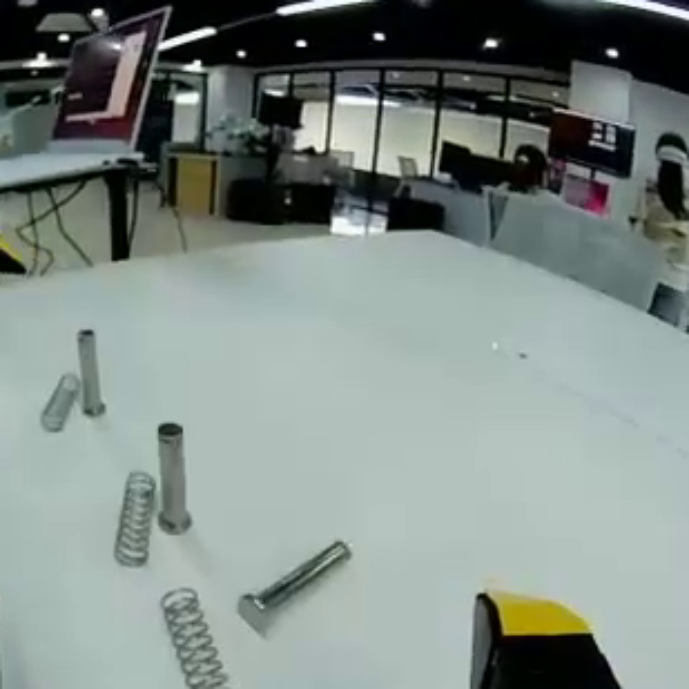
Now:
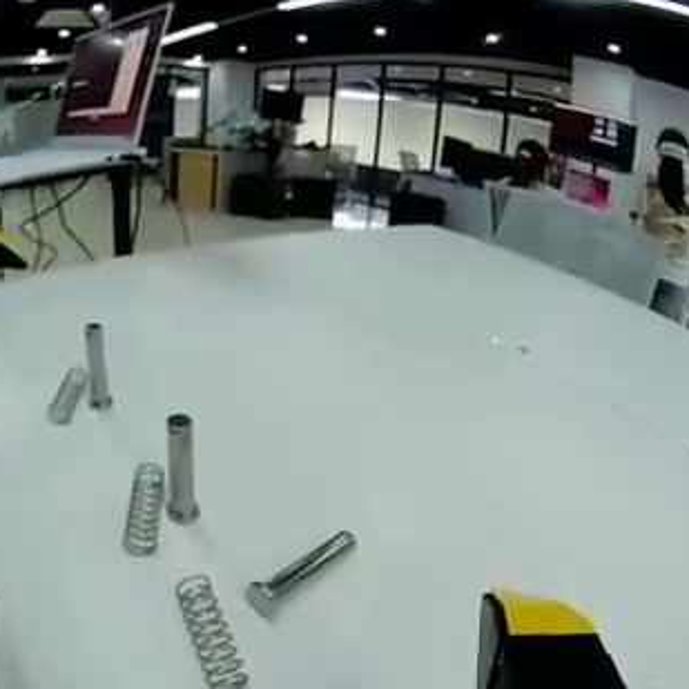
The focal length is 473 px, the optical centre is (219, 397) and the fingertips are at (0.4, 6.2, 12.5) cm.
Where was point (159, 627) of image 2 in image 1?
[147, 639]
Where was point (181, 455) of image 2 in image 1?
[172, 465]
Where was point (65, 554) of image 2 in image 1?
[55, 563]
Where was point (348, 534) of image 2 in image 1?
[344, 544]
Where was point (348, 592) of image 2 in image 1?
[343, 603]
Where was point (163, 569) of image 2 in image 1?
[155, 580]
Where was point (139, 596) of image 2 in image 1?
[129, 607]
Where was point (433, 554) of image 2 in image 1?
[429, 563]
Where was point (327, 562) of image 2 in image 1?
[322, 573]
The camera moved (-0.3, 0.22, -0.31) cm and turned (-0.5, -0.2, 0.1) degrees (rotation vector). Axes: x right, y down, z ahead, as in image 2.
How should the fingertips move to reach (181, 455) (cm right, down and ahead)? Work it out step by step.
Match in image 1: (172, 465)
Lens distortion: small
Without the rotation = (172, 465) rotated by (0.5, 0.2, -0.1) degrees = (174, 461)
Disparity in x = 174 - 181 = -7 px, too small to triangulate
Depth ≈ 21.5 cm
Right of the camera = (x - centre x) · depth / focal length = (181 - 219) · 21.5 / 473 = -1.7 cm
Down from the camera = (y - centre y) · depth / focal length = (455 - 397) · 21.5 / 473 = 2.6 cm
From the fingertips = (right, down, depth) - fingertips = (-1.7, 2.6, 21.5) - (0.4, 6.2, 12.5) = (-2.1, -3.6, 9.0) cm
If I closed now, would that point be between the fingertips? no
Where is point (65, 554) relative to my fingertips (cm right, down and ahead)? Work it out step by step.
Match in image 1: (55, 563)
Lens distortion: too large to triangulate
Depth ≈ 20.9 cm
Right of the camera ≈ -7.4 cm
Down from the camera ≈ 7.5 cm
From the fingertips = (right, down, depth) - fingertips = (-7.4, 7.5, 20.9) - (0.4, 6.2, 12.5) = (-7.8, 1.3, 8.4) cm
If I closed now, would that point be between the fingertips? no
